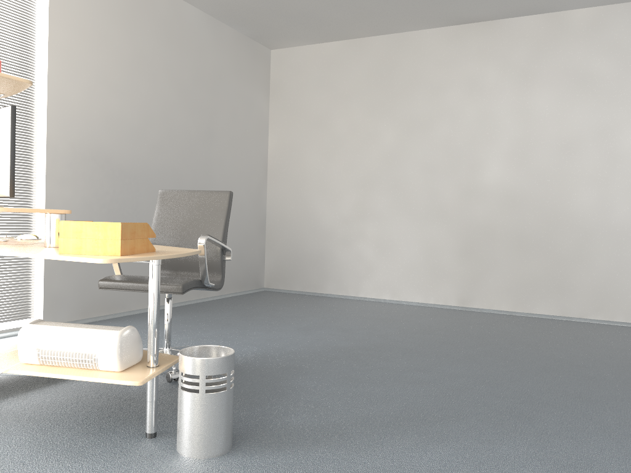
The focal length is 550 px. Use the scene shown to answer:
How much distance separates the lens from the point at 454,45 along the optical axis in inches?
227

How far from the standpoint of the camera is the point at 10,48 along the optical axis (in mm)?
3851

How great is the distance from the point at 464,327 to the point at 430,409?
2.27 meters

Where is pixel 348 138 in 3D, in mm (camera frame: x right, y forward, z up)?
(381, 6321, 1137)

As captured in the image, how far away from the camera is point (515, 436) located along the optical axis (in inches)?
90.0

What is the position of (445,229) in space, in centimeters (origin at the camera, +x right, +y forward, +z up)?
(138, 583, 8)

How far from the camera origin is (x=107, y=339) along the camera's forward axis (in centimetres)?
204

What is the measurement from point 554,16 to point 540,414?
168 inches

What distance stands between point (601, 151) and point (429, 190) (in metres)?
1.67

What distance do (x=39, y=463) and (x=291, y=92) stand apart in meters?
5.43

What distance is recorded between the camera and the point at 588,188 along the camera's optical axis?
17.1ft

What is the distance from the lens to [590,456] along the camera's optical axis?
210 centimetres

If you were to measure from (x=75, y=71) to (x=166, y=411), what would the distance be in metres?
3.00

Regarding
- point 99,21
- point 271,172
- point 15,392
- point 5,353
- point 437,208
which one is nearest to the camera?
point 5,353

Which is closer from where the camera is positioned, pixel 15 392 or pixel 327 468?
pixel 327 468

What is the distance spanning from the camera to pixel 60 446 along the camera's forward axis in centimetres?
205

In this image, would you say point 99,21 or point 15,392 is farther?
point 99,21

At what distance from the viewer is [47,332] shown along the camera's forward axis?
209 cm

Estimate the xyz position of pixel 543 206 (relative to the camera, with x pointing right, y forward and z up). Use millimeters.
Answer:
(2246, 5391, 295)

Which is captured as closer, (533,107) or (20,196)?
(20,196)

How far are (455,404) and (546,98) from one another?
12.5ft

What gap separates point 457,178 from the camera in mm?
5765

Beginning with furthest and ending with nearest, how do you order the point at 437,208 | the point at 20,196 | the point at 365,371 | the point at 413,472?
the point at 437,208 → the point at 20,196 → the point at 365,371 → the point at 413,472
